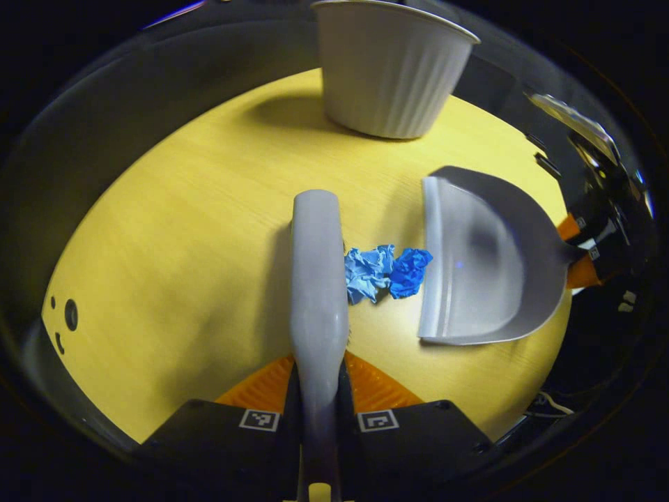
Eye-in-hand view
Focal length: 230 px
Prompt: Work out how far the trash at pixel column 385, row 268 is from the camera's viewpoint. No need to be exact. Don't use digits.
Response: eighteen centimetres

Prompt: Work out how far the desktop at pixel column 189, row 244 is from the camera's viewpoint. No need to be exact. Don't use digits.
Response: nineteen centimetres

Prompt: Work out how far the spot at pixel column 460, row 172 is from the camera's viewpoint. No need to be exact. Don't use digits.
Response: twenty-two centimetres

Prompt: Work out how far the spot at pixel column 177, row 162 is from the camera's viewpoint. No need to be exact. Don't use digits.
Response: twenty-four centimetres

